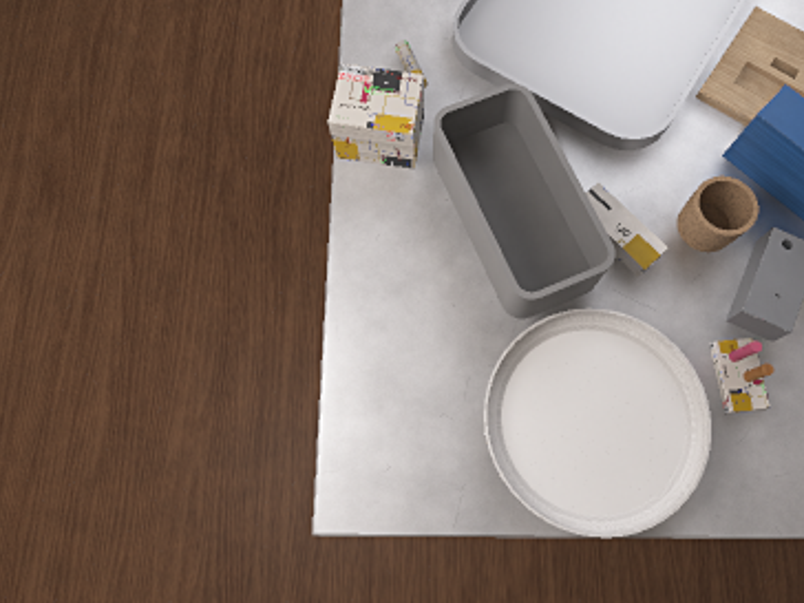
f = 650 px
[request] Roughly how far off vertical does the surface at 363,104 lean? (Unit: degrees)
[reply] 90 deg
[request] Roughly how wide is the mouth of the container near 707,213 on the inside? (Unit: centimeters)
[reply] 5 centimeters
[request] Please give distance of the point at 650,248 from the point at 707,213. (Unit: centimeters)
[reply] 8 centimeters
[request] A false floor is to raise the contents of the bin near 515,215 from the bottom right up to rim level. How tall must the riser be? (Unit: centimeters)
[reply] 5 centimeters
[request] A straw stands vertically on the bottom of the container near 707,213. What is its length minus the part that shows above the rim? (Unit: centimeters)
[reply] 4 centimeters
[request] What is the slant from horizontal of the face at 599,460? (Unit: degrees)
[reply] 0 deg
